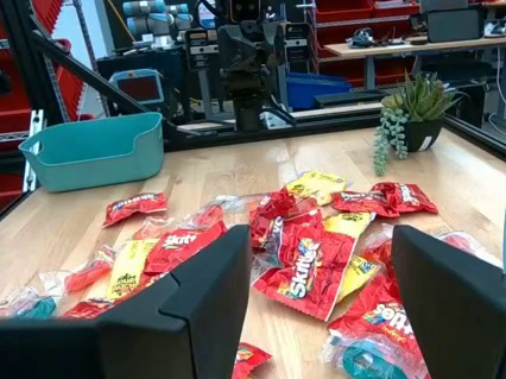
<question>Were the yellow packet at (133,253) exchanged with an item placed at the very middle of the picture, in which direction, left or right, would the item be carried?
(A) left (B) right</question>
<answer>A</answer>
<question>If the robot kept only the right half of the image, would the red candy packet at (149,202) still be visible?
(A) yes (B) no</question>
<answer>B</answer>
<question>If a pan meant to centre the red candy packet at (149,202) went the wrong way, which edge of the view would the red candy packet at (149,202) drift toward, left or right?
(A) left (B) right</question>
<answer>A</answer>
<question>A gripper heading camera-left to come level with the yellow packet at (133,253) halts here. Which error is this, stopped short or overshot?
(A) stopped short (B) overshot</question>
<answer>A</answer>
